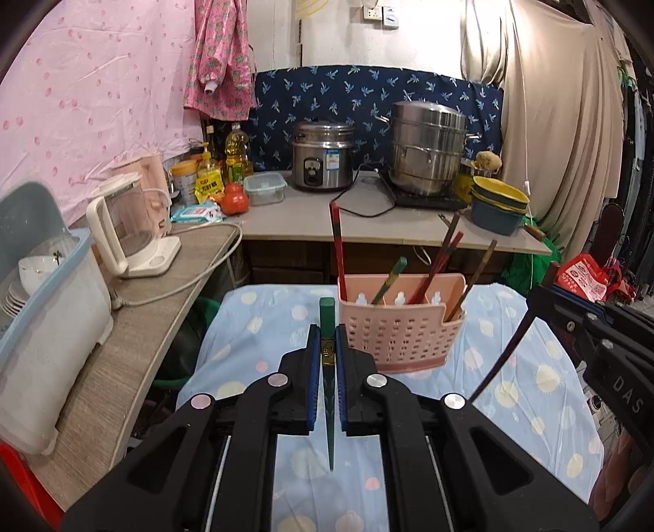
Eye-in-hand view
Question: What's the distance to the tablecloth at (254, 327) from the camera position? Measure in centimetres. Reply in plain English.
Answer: The camera is separated from the tablecloth at (254, 327) by 42 cm.

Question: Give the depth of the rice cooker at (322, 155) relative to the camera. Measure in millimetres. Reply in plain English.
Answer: The distance from the camera to the rice cooker at (322, 155) is 818 mm.

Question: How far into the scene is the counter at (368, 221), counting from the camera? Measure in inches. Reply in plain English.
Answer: The counter at (368, 221) has a depth from the camera of 29 in.

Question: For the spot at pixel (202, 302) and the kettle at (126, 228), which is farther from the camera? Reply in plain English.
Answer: Comparing how far the spot at pixel (202, 302) and the kettle at (126, 228) are from the camera, the farther is the spot at pixel (202, 302).

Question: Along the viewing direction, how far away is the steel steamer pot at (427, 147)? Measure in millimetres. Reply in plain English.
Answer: Along the camera's viewing axis, the steel steamer pot at (427, 147) is 699 mm out.

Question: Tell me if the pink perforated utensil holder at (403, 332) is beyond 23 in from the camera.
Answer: no

